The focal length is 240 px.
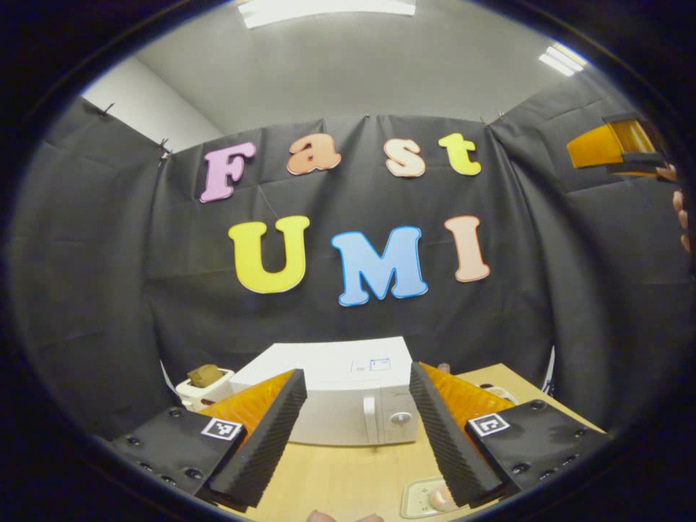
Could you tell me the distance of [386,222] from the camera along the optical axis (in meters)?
0.946

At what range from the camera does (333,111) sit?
7.157 ft

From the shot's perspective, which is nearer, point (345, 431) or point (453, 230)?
point (345, 431)

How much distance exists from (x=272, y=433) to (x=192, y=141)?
2930 mm

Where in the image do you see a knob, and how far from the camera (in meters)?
(401, 418), 0.380 meters

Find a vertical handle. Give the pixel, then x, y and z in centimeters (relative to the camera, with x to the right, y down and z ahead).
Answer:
(370,420), at (4.6, 39.1, 38.9)

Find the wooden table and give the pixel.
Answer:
(338,479)

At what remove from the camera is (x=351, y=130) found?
100.6cm

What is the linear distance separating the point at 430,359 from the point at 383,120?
1364mm

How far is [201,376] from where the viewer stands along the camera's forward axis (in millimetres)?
539

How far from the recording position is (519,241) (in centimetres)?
88.1

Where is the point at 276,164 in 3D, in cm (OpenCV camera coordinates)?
(-34.4, -52.4, 98.7)

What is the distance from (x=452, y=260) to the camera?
36.47 inches

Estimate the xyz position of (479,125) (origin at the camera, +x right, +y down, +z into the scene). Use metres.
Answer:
(0.777, -0.927, 0.989)

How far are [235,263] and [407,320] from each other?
0.769m

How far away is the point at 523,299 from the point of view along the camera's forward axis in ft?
2.786

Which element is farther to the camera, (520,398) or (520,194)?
(520,194)

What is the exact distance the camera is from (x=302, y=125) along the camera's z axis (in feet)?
3.379

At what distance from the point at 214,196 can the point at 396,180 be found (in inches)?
34.04

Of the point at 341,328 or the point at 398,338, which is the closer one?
the point at 398,338
